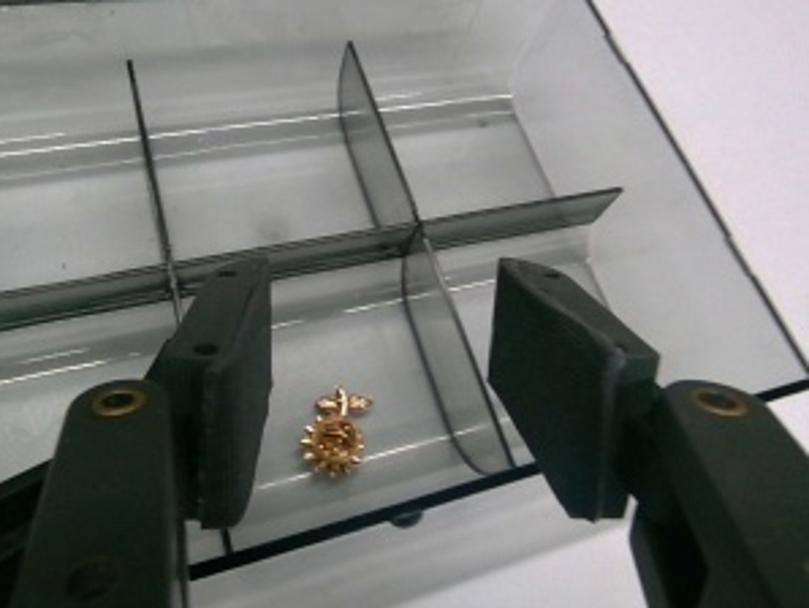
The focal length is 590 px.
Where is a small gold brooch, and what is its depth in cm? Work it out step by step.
Position in the image: (337, 432)
Edges: (322, 472), (351, 394)
Size in the image = √((351 − 322)² + (472 − 394)²) = 83 px
Actual size ≈ 2.0 cm
Distance from the camera = focal length × actual size / size in the image = 590 × 2.0 / 83 = 14.2 cm
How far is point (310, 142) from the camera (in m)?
0.174
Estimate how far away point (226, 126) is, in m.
0.171
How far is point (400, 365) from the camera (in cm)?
15.1
